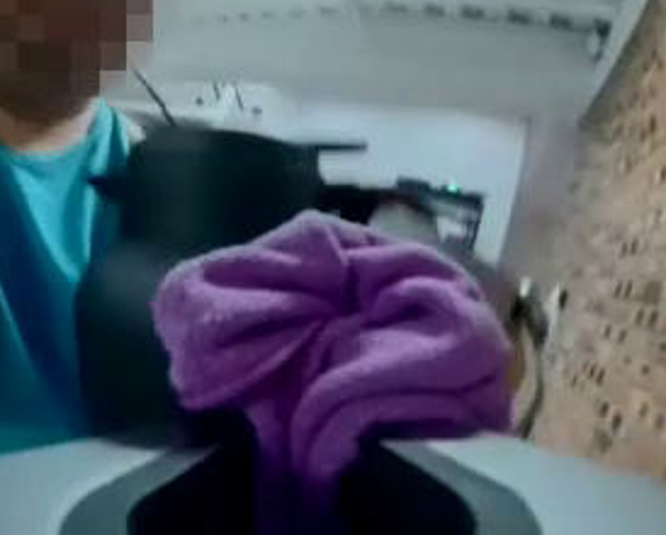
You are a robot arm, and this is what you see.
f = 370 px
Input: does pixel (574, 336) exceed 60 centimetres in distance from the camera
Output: yes
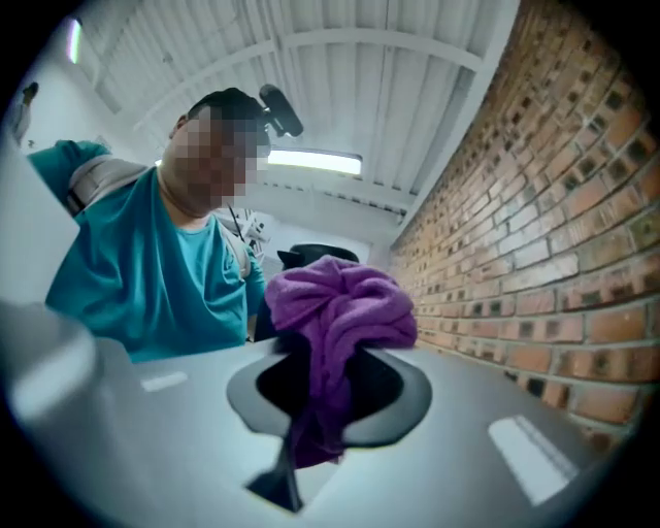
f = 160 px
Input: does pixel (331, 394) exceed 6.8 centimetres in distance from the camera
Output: yes
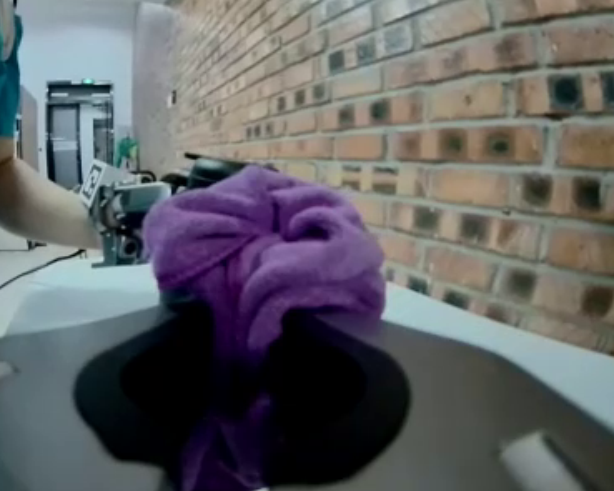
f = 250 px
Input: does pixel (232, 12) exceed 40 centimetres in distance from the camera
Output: yes
